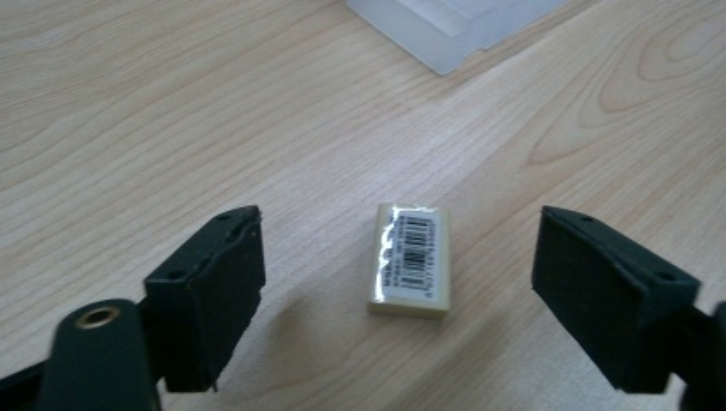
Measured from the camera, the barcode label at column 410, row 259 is 4 inches away.
